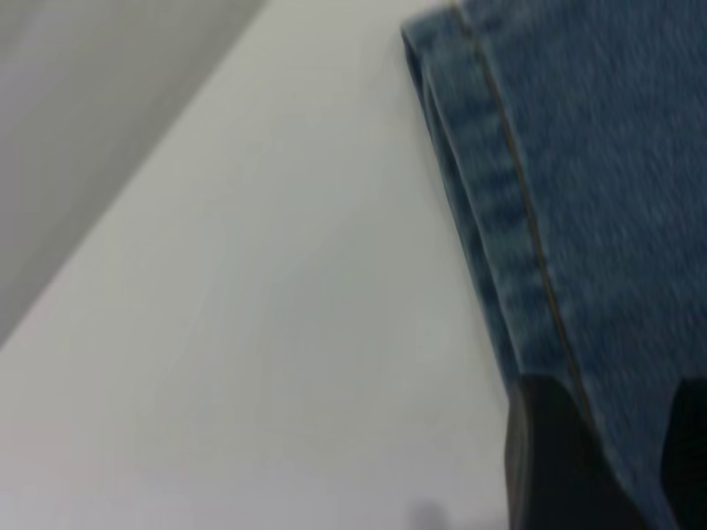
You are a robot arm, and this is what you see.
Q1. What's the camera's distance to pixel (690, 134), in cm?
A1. I'd say 17.5 centimetres.

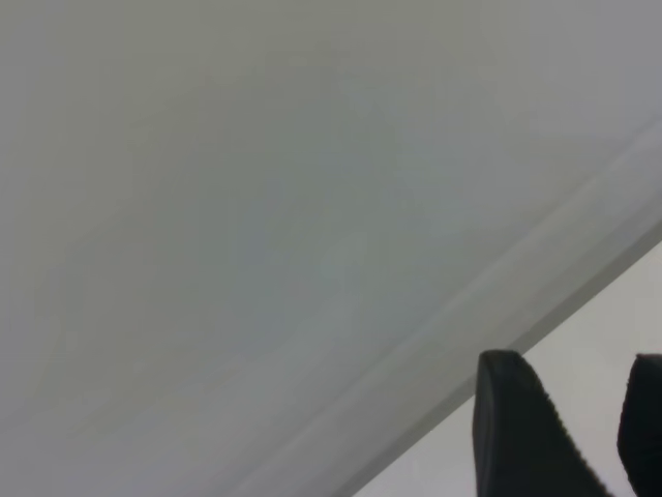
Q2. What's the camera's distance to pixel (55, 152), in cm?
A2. I'd say 32.8 centimetres.

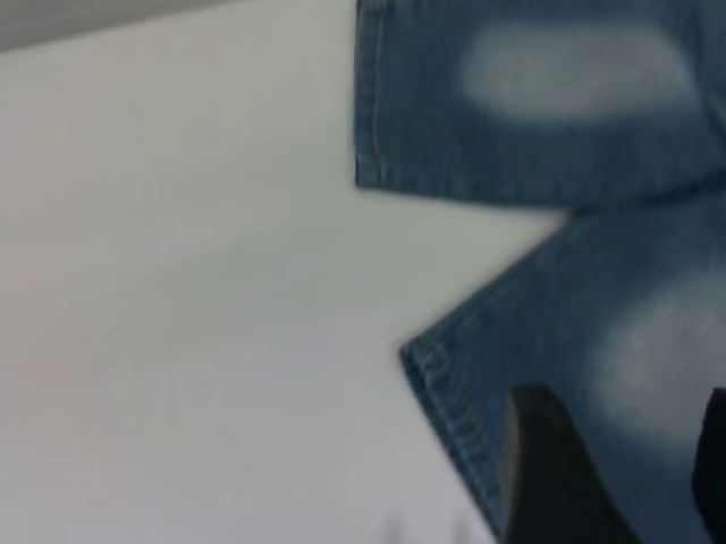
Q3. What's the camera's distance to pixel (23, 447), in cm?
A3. I'd say 43.9 centimetres.

